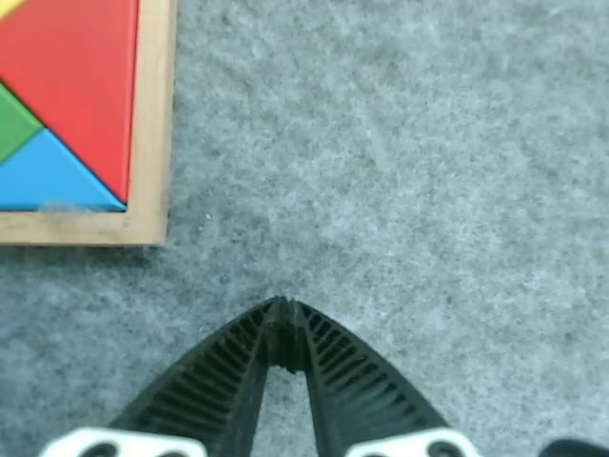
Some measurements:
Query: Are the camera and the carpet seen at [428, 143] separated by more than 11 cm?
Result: Yes.
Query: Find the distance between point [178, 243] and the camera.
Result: Roughly 13.3 cm from the viewpoint.
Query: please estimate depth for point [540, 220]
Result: Around 14.5 cm.
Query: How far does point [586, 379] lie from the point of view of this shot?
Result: I'd say 13.9 cm.
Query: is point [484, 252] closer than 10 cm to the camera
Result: No.
